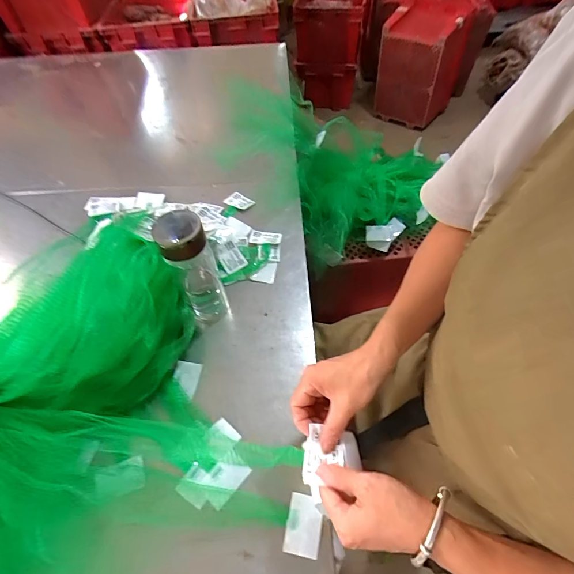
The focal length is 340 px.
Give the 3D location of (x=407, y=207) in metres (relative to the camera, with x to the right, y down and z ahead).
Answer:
(0.328, -0.216, 0.920)

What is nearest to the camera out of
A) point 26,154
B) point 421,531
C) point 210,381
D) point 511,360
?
point 511,360

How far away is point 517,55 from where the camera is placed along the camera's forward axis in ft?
6.55

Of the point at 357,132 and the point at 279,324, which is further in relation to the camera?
the point at 357,132

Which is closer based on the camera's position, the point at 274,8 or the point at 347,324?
the point at 347,324

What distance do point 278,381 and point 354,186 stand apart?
24.23 inches

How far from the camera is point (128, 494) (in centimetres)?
41.4

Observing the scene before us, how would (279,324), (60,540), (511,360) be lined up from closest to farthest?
(511,360)
(60,540)
(279,324)

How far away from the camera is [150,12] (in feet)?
5.16

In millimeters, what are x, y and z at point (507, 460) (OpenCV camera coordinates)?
(154, 122, 236)

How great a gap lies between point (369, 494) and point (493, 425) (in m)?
0.12

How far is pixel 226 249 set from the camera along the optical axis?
63.9 centimetres

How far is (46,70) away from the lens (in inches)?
47.29

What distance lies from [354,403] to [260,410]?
7.55 inches

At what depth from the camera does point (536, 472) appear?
0.21 meters

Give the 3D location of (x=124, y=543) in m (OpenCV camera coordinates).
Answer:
(-0.188, 0.298, 0.391)

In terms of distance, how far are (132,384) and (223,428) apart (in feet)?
0.46

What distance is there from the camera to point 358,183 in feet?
3.06

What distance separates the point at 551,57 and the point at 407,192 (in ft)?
2.44

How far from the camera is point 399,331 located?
1.196ft

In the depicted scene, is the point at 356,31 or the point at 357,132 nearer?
the point at 357,132

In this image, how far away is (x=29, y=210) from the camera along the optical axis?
29.28 inches

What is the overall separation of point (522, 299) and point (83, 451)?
498 millimetres
